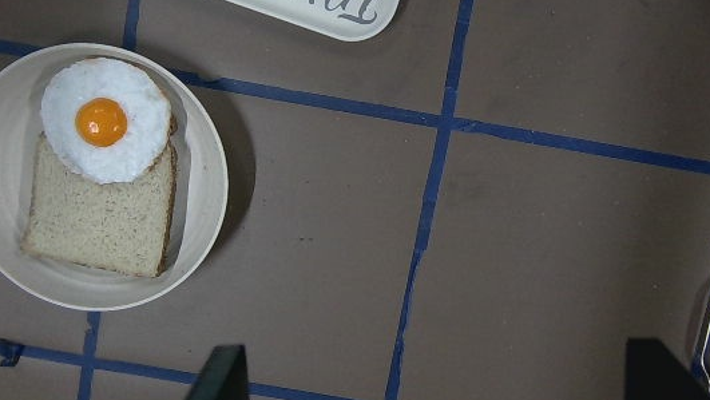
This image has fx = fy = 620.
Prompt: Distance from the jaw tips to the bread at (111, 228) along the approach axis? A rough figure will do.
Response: 12in forward.

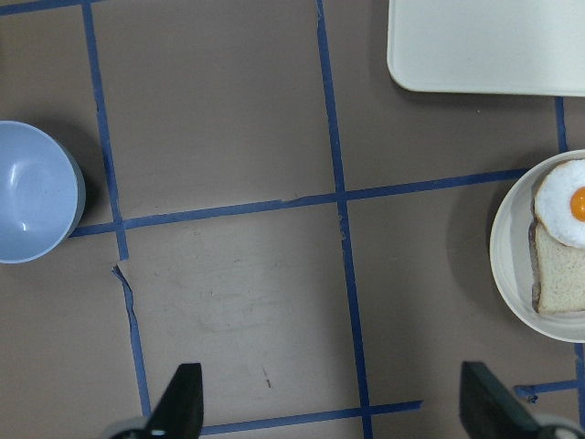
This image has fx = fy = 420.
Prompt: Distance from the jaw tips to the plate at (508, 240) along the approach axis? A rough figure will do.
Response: 11in forward.

